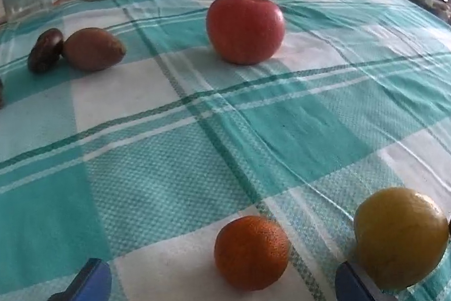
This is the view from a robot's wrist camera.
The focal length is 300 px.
The small orange mandarin is fixed in place. Closer to the camera or farther from it: which way does the dark fruit located at (45, 50) have to go to reach it? Format: JSON -> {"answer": "closer"}
Which way along the image's horizontal axis does the brown kiwi need to go to meet the small orange mandarin? Reply with left or right. Format: JSON -> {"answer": "right"}
Relative to the red apple located at (245, 28), where is the dark fruit located at (45, 50) along the camera's left/right, up/down and forward/back axes? Answer in centimeters. Use signs: + is right and down and forward. Format: JSON -> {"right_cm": -18.2, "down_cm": 0.1, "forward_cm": 0.7}
in terms of distance from the camera, is the brown kiwi farther or closer than the small orange mandarin? Format: JSON -> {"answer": "farther"}
